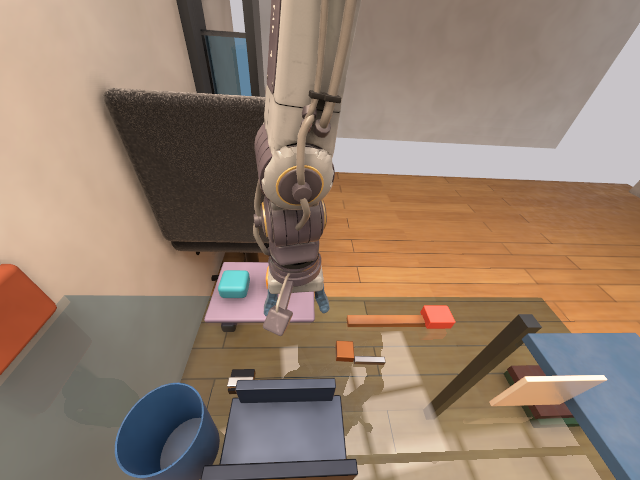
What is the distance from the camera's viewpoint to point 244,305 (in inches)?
21.95

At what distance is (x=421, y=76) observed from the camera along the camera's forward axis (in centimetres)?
319.6

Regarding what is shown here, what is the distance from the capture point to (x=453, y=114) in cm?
350.6

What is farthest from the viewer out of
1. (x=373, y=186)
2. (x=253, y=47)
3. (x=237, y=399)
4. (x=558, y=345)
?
(x=373, y=186)

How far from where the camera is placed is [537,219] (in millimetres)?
2327

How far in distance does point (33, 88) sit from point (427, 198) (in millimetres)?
2561

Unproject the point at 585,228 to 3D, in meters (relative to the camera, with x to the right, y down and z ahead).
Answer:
(2.353, -0.102, 2.264)

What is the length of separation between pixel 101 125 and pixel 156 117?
134 mm

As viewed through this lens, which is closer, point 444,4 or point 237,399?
point 237,399

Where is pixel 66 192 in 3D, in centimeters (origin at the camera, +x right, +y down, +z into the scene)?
(-55.8, -10.5, 56.2)

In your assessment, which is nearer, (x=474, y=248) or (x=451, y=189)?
(x=474, y=248)

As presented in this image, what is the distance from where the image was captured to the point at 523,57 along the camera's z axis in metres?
3.111

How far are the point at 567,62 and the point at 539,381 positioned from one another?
4590 millimetres

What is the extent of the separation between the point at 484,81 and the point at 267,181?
4223 mm

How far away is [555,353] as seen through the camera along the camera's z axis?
50.5 centimetres

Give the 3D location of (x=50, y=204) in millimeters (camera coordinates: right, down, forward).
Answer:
(-556, -73, 527)

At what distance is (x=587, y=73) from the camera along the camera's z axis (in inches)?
128.00

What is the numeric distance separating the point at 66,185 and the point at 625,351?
122.8 cm

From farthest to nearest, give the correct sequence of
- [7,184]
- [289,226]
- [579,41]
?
[579,41]
[7,184]
[289,226]

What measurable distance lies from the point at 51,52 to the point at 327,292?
137.7 cm

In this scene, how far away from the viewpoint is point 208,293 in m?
1.448

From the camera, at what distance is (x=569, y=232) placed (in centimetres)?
220.1

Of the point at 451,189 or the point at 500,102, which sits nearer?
the point at 451,189
